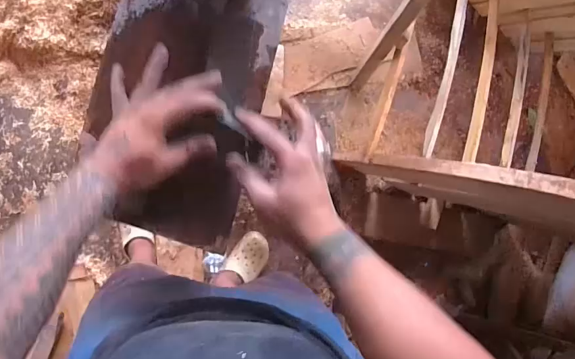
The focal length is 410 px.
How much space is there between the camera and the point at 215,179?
478 mm

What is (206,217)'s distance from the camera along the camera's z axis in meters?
0.49

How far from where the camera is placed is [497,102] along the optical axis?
76.67 inches

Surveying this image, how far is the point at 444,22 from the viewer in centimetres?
181.2

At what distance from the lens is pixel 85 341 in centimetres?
56.2

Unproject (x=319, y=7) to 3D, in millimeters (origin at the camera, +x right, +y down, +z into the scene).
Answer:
(152, -715, 1578)

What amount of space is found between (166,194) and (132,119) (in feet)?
0.34

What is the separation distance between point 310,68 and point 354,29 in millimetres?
283

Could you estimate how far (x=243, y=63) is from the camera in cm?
51.7

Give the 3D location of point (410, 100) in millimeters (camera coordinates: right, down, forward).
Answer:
(547, -354, 1716)

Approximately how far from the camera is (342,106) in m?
1.59

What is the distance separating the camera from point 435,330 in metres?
0.37

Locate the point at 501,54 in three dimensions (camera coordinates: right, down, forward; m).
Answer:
(1.261, -0.761, 2.060)

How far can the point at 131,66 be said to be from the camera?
0.50 meters
